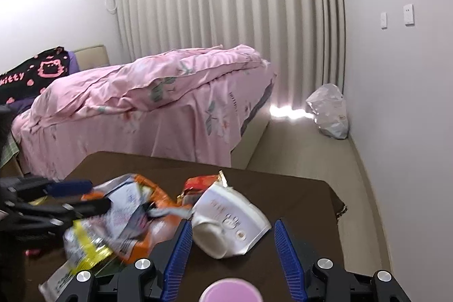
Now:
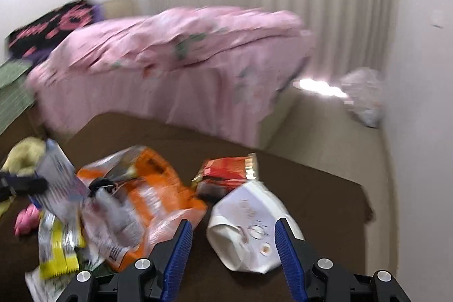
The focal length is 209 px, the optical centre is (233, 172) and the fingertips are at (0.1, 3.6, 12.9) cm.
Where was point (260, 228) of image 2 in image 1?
[231, 220]
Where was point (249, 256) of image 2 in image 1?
[230, 244]
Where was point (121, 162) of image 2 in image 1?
[119, 185]
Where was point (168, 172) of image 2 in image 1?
[157, 191]
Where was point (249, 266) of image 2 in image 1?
[232, 252]
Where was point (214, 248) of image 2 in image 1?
[200, 242]
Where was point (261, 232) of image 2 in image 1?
[233, 223]
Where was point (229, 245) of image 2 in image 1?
[213, 239]
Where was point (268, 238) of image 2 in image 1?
[240, 226]
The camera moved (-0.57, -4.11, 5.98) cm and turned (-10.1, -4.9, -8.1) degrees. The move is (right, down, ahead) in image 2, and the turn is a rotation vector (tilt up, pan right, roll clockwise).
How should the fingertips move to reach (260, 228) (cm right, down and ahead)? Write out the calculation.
Same point in image 1: (231, 220)
Lens distortion: small
With the camera's turn undone = (231, 220) rotated by (10.1, 4.9, 8.1) degrees = (245, 183)
Shift in y = 183 - 228 = -45 px
Pixels from centre = 183 - 172 = 11 px
Depth = (focal length · move down - pixels from centre · move ahead) / shift = (209 · (-4.11) - 11 · 5.98) / (-45) = (-858.99 - 65.78) / (-45) = -924.77 / (-45) = 20.6 cm
Right of the camera ≈ 2.7 cm
Down from the camera ≈ 5.7 cm
Offset = (right, down, depth) - fingertips = (2.7, 5.7, 20.6) - (0.1, 3.6, 12.9) = (2.6, 2.1, 7.7) cm
Would closing now pinch that exact spot? no
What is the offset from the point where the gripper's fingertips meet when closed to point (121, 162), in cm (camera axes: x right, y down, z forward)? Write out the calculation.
Same point in image 1: (119, 185)
Lens distortion: significant, but it mostly cancels in the depth
With the camera's turn undone = (119, 185) rotated by (10.1, 4.9, 8.1) degrees = (142, 134)
Shift in y = 134 - 162 = -28 px
Pixels from centre = 134 - 172 = -38 px
Depth = (focal length · move down - pixels from centre · move ahead) / shift = (209 · (-4.11) - (-38) · 5.98) / (-28) = (-858.99 - (-227.24)) / (-28) = -631.75 / (-28) = 22.6 cm
Right of the camera ≈ -13.4 cm
Down from the camera ≈ -1.2 cm
Offset = (right, down, depth) - fingertips = (-13.4, -1.2, 22.6) - (0.1, 3.6, 12.9) = (-13.5, -4.8, 9.7) cm
Would closing now pinch that exact spot? no
